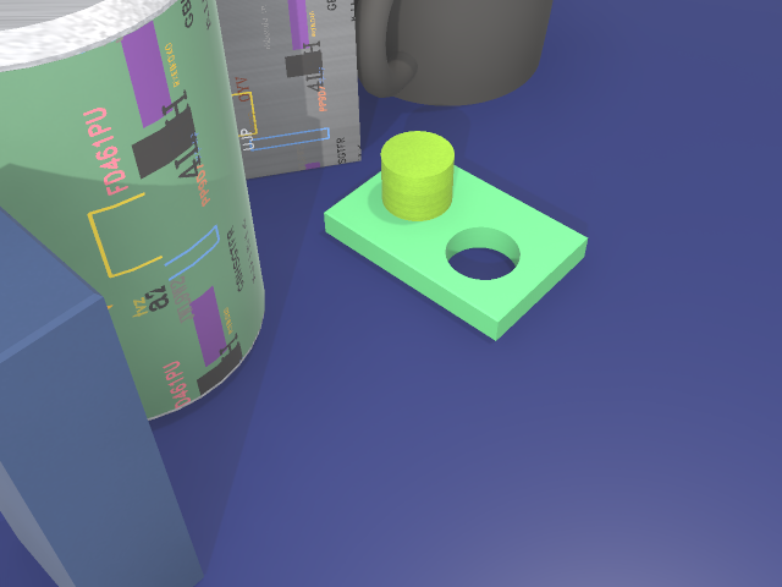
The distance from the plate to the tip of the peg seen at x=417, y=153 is 1.6 cm.
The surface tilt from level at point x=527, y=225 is 0 degrees.
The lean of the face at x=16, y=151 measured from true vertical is 0 degrees.
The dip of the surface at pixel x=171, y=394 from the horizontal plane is 90 degrees.
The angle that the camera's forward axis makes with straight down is 42 degrees.
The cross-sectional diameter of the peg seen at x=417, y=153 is 2.1 cm.
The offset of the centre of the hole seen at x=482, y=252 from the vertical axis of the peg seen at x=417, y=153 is 3.0 cm.
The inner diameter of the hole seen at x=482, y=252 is 2.1 cm.
